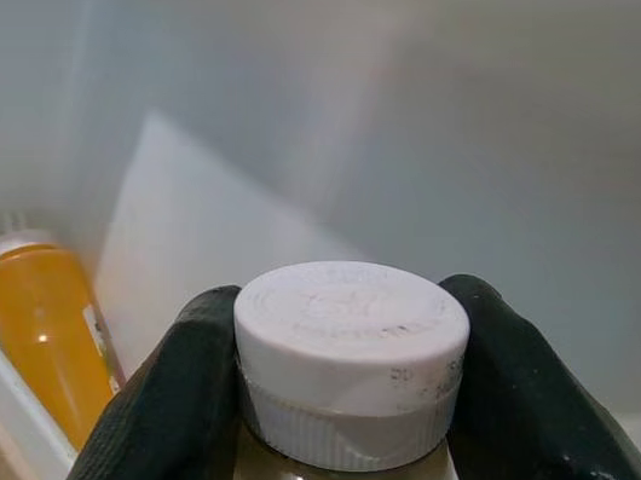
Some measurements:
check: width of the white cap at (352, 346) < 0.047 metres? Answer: Yes.
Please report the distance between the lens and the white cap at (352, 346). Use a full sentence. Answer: The depth of the white cap at (352, 346) is 6.6 centimetres.
